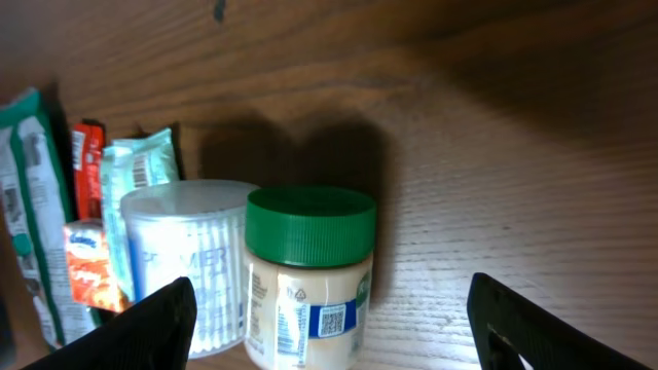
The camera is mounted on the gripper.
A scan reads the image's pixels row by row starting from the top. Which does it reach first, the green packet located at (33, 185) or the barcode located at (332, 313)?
the green packet
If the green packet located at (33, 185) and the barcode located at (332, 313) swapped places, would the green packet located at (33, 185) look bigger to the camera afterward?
yes
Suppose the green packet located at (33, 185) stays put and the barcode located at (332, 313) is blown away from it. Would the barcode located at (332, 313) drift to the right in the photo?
yes
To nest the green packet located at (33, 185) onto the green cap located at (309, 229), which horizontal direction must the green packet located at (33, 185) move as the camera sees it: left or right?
right
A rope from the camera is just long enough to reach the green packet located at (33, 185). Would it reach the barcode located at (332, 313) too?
yes
